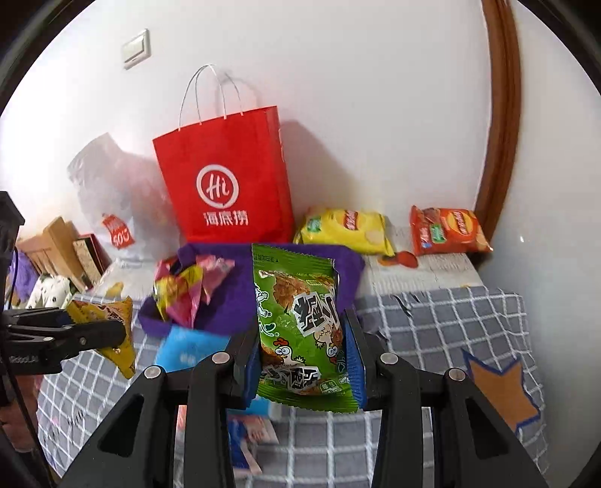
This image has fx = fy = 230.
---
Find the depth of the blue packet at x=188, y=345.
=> About 9.3 in from the camera.
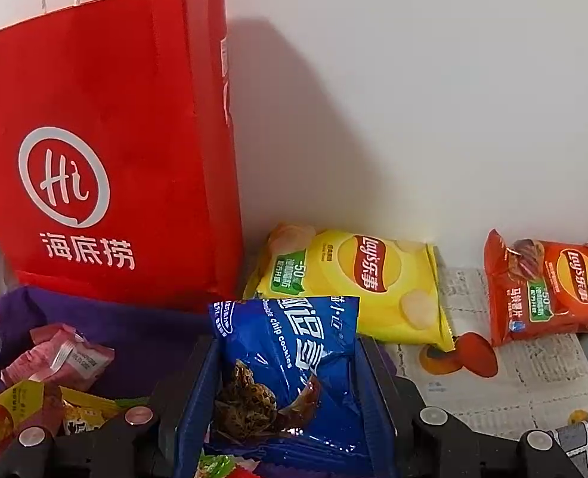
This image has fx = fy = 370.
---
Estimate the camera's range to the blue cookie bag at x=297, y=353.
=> Approximately 4.2 in.
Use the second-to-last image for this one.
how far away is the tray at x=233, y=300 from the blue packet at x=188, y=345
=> Straight line: 5.3 in.
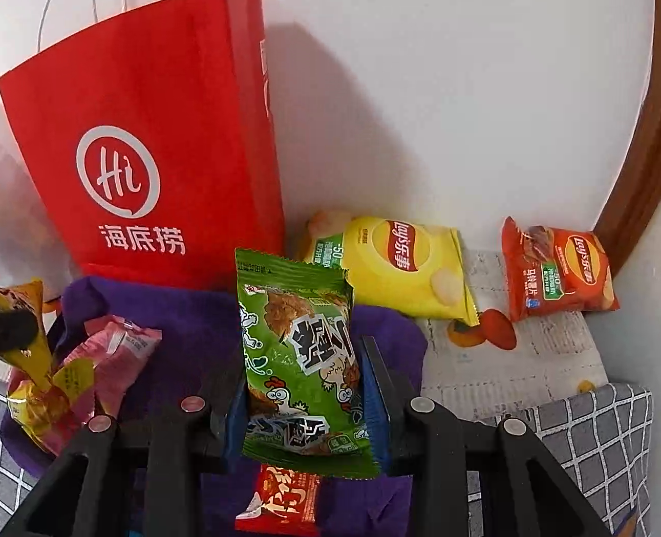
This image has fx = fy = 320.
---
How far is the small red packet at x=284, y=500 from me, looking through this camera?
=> Its depth is about 6.2 in.
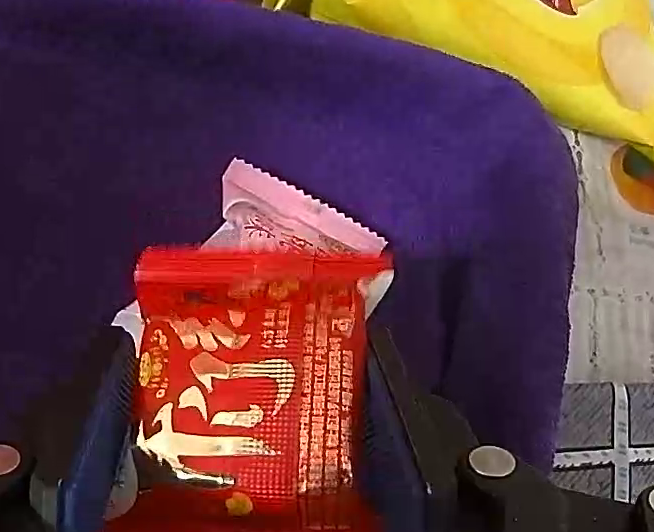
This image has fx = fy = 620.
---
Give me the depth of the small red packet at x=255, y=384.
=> Approximately 4.0 in.
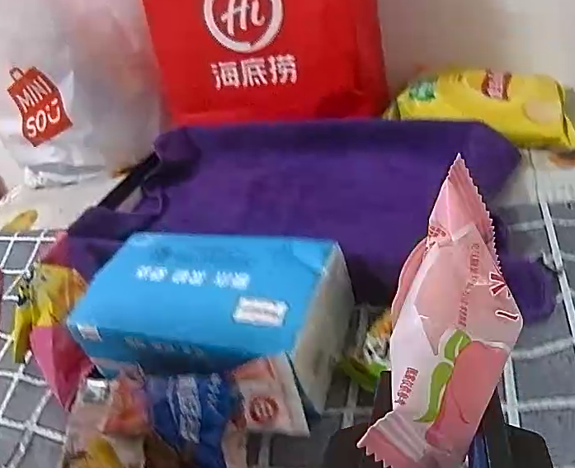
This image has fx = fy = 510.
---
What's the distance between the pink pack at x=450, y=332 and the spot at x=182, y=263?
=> approx 8.9 in
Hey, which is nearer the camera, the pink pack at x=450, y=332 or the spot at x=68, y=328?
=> It looks like the pink pack at x=450, y=332 is nearer.
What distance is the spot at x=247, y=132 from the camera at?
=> Somewhere near 20.4 in.
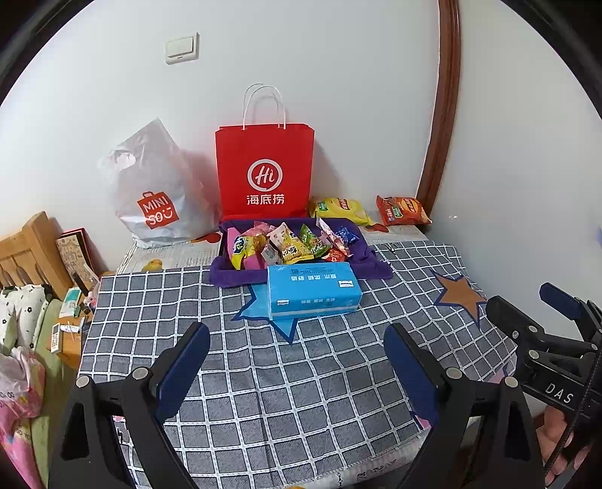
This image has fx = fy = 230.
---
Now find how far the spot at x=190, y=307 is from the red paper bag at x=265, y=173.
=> I'd say 13.6 in.
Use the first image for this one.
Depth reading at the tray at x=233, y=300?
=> Estimated at 14.3 in.
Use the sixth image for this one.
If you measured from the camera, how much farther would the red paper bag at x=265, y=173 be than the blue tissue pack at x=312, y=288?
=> Close to 5.8 in.
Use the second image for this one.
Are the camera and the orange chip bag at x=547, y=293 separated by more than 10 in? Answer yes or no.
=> yes
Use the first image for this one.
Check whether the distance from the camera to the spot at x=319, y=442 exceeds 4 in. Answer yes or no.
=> yes
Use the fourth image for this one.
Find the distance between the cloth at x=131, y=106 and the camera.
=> Approximately 7.7 in.
